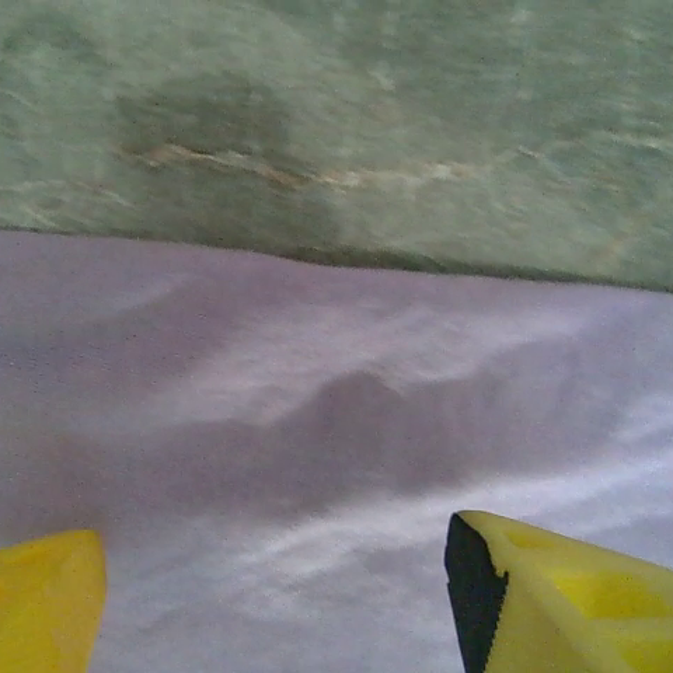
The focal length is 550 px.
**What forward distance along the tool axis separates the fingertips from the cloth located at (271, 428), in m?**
0.021 metres.

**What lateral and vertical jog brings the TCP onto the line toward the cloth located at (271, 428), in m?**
Left by 0.001 metres and up by 0.009 metres.

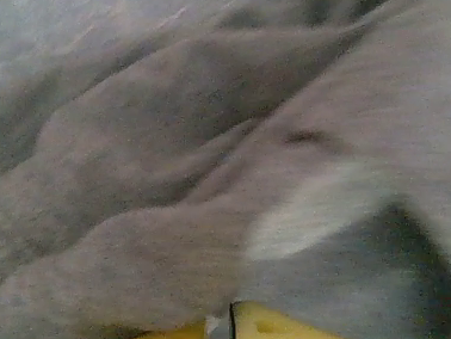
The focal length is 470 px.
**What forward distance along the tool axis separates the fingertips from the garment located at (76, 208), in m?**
0.031 metres.

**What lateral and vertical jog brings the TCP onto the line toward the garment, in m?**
Left by 0.036 metres and up by 0.008 metres.

